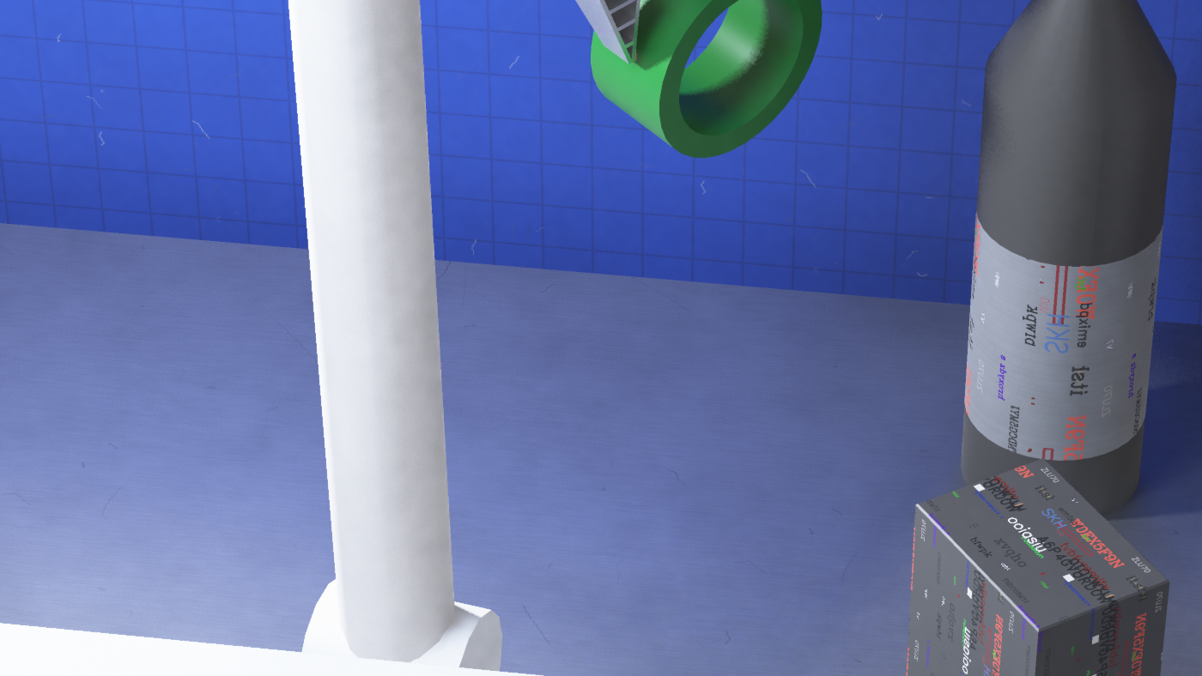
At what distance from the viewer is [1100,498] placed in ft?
6.579

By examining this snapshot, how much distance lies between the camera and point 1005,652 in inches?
67.29

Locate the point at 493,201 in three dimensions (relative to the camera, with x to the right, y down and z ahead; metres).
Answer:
(-0.058, -0.074, 2.223)

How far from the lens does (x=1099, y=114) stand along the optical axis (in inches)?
73.55

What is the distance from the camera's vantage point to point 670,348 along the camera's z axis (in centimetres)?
212.4

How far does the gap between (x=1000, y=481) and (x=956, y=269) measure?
18.17 inches

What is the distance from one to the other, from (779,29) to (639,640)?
29.4 cm

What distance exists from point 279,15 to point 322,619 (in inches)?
24.36

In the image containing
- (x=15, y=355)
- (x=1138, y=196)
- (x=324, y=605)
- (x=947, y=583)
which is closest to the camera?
(x=324, y=605)

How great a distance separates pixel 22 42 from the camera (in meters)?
2.207

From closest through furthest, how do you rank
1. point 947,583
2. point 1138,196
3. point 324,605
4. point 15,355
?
point 324,605 < point 947,583 < point 1138,196 < point 15,355

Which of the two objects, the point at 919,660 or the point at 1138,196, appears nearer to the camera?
the point at 919,660

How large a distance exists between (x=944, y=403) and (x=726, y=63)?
0.245 m

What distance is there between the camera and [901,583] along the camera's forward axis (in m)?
1.974

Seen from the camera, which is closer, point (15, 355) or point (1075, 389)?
point (1075, 389)

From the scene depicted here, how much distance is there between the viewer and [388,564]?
5.169 ft

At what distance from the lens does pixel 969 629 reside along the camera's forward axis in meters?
1.732

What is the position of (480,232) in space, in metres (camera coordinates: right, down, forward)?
(-0.065, -0.057, 2.237)

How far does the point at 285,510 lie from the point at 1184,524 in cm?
43.8

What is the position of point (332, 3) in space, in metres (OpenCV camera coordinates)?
(-0.092, -0.114, 1.412)

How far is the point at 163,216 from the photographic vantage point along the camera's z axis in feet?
7.423

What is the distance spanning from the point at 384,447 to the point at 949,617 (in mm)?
318
